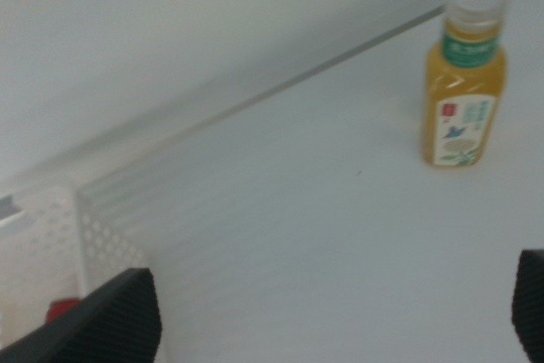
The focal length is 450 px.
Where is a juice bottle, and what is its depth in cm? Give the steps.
Pixel: (464, 96)
Opposite edges: (425, 83), (504, 86)
Apparent size = sqrt((504 - 425)**2 + (86 - 83)**2) = 79 px
True size ~ 5.9 cm
Distance = focal length * true size / apparent size = 450 * 5.9 / 79 = 33.6 cm
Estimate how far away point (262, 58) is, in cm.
54.4
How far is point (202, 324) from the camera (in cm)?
45.5
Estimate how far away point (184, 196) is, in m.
0.523
